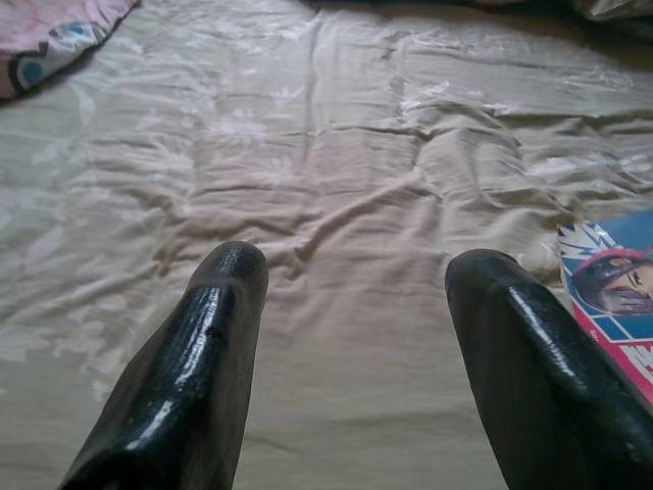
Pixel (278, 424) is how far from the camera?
About 289 mm.

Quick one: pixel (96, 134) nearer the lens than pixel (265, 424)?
Nope.

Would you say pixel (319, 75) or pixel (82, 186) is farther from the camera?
Pixel (319, 75).

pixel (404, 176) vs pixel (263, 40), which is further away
Pixel (263, 40).

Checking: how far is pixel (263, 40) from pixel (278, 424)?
About 678 mm.

